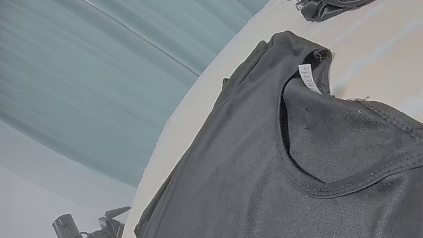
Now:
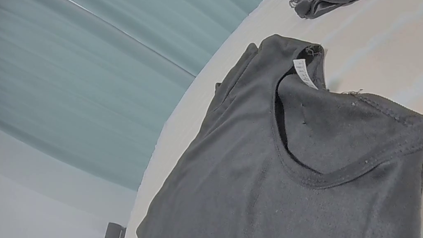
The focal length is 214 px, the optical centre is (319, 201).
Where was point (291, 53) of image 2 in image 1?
[300, 53]
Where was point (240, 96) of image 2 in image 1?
[243, 97]
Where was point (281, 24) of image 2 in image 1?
[287, 26]
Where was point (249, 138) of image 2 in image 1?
[251, 142]
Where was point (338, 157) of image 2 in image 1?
[342, 166]
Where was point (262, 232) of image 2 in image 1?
out of view
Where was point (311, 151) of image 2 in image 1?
[314, 158]
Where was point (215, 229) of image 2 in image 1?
[213, 232]
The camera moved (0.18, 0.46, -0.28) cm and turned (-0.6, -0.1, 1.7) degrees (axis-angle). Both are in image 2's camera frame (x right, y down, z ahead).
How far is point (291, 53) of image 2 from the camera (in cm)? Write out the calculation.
In image 1: (300, 53)
Lens distortion: too large to triangulate
Depth by eye ≈ 22.5 cm
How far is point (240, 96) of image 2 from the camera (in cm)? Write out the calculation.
In image 1: (243, 97)
Lens distortion: too large to triangulate
Depth by eye ≈ 28.3 cm
